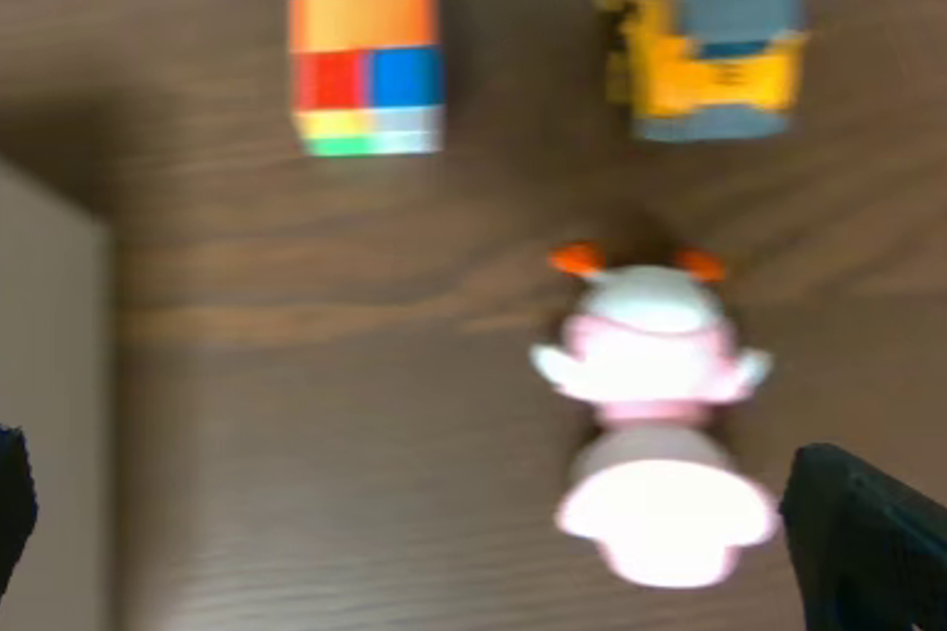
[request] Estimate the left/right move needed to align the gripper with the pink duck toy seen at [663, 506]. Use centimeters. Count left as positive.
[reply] -8.0
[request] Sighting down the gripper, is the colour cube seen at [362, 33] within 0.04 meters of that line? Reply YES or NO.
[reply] YES.
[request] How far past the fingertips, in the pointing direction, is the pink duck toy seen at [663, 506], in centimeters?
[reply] 11.4
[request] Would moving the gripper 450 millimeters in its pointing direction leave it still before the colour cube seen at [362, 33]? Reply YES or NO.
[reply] NO.
